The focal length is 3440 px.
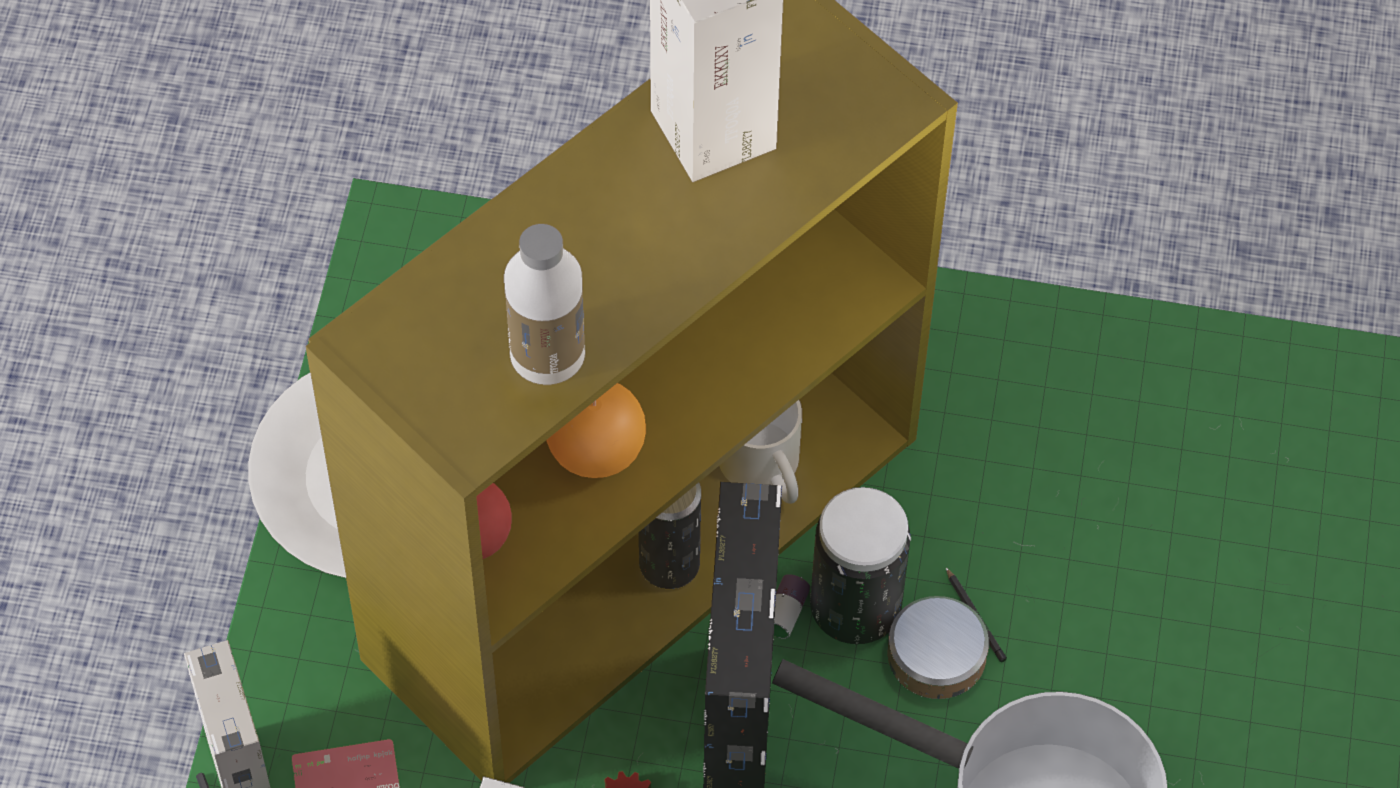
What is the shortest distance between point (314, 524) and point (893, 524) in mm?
522

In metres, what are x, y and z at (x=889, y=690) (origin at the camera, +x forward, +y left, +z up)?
(2.947, -0.162, -0.254)

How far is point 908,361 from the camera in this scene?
2.956 meters

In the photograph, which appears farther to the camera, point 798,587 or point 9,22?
point 9,22

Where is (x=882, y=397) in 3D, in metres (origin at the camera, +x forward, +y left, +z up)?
(3.043, -0.161, -0.003)

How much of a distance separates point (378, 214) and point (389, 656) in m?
0.498

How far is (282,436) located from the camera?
3054 mm

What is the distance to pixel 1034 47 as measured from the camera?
405.2 cm

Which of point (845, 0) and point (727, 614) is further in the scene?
point (845, 0)

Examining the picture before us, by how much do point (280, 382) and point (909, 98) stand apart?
4.443ft

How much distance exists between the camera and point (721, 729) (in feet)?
8.771

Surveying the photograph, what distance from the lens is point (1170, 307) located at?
314.6 centimetres

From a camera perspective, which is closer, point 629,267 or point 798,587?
point 629,267

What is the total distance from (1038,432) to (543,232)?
2.677 feet

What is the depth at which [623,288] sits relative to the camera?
8.333 ft

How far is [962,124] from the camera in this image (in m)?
3.995

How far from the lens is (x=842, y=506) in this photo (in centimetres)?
286.9

